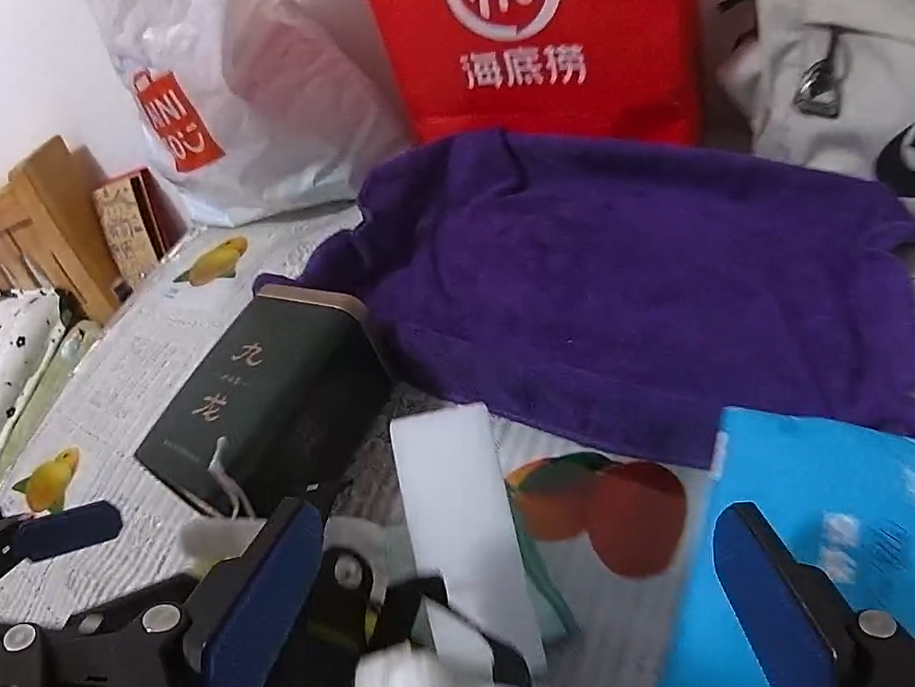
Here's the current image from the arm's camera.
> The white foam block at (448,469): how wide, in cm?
Around 2.8 centimeters.
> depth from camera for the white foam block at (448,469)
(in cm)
Around 15.2 centimeters.
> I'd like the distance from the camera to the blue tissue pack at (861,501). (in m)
Around 0.142 meters.
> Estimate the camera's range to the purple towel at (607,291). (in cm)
Around 30.8 centimeters.
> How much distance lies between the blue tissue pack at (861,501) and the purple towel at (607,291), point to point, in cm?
Around 19.3 centimeters.
